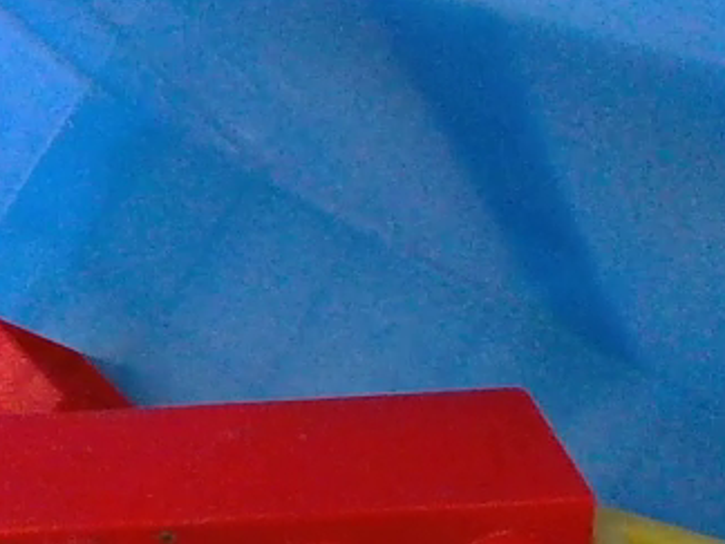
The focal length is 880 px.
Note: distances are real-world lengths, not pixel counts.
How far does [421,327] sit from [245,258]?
0.047m

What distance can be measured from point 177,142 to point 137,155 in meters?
0.013

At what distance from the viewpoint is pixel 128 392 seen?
0.669 feet

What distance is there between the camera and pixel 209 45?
5.16 inches

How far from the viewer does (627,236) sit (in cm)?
10.4

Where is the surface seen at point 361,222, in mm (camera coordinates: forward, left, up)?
(188, 1, 11)

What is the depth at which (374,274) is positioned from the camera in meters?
0.189

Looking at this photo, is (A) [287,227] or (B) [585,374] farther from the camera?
(A) [287,227]

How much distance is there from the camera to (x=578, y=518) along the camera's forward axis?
0.079 metres

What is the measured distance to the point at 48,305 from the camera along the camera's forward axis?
0.729 ft

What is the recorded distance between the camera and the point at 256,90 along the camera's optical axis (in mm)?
141

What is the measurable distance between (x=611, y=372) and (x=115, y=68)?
122mm

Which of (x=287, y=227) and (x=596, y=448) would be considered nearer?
(x=596, y=448)

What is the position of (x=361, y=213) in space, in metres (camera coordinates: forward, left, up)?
(0.179, 0.001, 0.012)

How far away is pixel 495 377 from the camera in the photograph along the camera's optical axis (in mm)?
172

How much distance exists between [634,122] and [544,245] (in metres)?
0.051

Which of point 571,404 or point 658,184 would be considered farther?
point 571,404

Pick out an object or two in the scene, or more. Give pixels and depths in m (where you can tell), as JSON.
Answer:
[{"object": "blue floor", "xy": [269, 133]}, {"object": "red lego", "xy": [233, 522], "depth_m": 0.073}]
